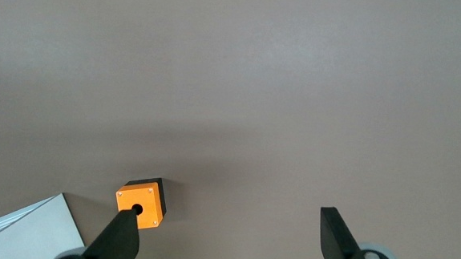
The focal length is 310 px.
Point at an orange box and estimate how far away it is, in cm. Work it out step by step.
Location: (141, 195)
Endpoints: (138, 181), (143, 228)
Size in pixels = sqrt((143 - 138)^2 + (228 - 181)^2) = 47 px
Physical size: about 9.1 cm
Depth = focal length * physical size / size in pixels = 310 * 9.1 / 47 = 60.0 cm
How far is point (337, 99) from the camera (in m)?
0.64
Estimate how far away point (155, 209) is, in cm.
59.7
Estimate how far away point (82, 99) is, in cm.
64.0
